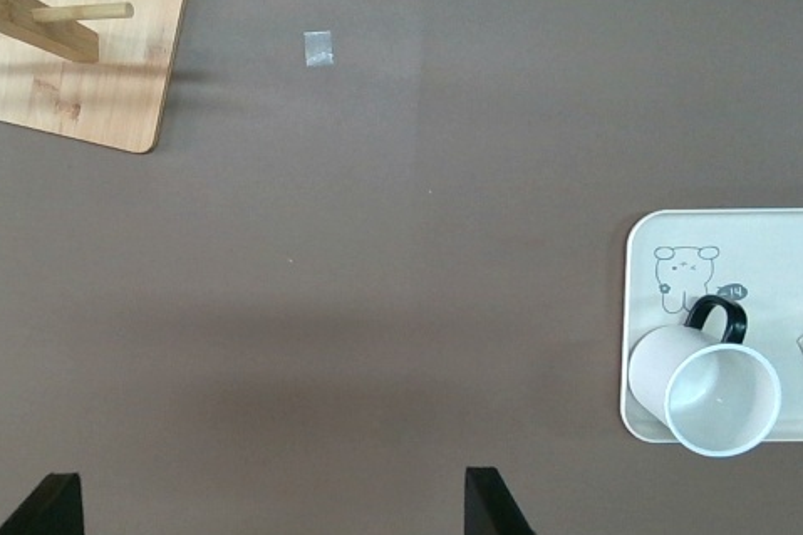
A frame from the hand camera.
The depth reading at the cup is 57.8cm.
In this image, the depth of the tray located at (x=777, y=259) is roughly 58.9cm.
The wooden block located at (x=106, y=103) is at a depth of 58.2cm.
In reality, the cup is 9.3cm wide.
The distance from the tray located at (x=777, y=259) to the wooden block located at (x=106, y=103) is 62.6cm.
